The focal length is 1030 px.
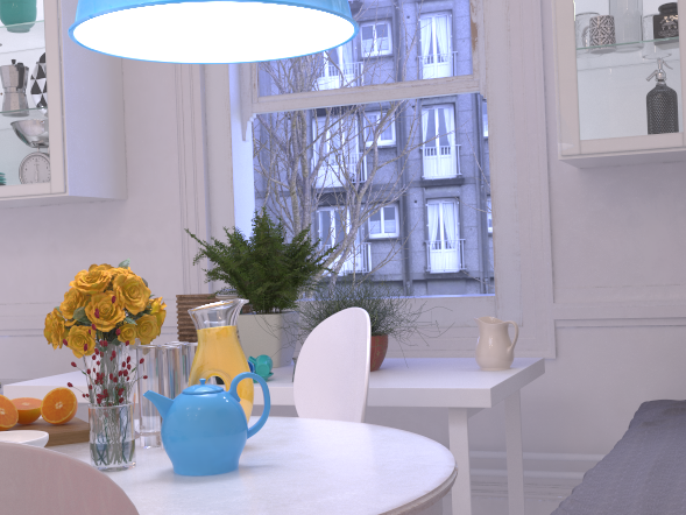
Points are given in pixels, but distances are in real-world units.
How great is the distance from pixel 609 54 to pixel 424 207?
4.13 meters

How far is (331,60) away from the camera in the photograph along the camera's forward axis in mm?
3997

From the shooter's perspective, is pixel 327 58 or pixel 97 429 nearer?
pixel 97 429

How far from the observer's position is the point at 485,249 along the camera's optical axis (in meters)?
7.04

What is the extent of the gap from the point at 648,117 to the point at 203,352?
5.81 ft

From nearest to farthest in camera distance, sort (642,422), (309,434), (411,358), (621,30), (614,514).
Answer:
(614,514), (309,434), (642,422), (621,30), (411,358)

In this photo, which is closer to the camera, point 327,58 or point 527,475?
point 527,475

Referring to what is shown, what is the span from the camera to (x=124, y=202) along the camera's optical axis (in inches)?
165

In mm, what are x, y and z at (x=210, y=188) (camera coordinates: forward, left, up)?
(4075, 523, 273)

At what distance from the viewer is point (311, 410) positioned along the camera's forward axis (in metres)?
2.57

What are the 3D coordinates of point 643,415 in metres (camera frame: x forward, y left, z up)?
(2.91, -0.85, -0.45)

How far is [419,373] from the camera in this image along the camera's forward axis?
9.82 feet

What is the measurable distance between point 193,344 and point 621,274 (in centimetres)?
198

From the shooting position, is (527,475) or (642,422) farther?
(527,475)

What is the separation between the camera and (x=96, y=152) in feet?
13.1

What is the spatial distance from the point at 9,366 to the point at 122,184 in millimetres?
954

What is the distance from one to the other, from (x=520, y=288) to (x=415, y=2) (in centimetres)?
115

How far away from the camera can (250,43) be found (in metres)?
2.31

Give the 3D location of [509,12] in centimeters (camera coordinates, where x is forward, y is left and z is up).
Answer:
(363, -59, 86)

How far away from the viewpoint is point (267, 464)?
1.70 m

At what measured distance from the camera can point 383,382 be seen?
9.21 ft

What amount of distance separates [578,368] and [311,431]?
175 centimetres

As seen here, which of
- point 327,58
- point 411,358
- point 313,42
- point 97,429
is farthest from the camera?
point 327,58
